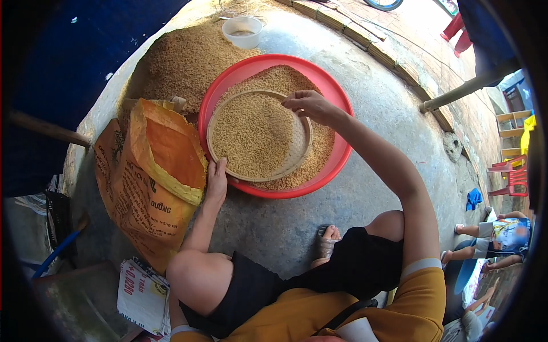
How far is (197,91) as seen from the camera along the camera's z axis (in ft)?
1.784

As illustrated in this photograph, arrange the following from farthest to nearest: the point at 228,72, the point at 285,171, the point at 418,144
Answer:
the point at 418,144 > the point at 228,72 > the point at 285,171

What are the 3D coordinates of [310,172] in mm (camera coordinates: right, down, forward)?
(116, 7, 522)

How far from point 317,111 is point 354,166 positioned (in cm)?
37.5

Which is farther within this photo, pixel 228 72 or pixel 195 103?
pixel 195 103

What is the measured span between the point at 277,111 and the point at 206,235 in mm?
364

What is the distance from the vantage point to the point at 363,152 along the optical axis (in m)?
0.297

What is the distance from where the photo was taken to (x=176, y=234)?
1.453ft

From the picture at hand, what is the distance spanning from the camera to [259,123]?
17.76 inches

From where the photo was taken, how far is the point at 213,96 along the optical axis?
0.483m

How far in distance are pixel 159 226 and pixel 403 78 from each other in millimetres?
1248

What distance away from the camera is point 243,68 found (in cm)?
51.5

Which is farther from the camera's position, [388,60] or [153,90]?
[388,60]

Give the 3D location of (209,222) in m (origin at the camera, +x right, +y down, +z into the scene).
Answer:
(-0.140, 0.118, 0.363)

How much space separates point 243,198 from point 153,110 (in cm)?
41.9

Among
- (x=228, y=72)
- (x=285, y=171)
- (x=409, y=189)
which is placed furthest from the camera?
(x=228, y=72)

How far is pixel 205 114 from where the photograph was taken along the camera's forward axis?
18.47 inches

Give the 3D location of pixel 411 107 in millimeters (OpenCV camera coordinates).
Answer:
(729, -329, 657)

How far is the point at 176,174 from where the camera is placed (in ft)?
1.720

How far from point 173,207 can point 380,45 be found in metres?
1.163

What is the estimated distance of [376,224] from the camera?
264 millimetres

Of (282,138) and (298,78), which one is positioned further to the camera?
(298,78)

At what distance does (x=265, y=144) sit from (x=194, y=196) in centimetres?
21.2
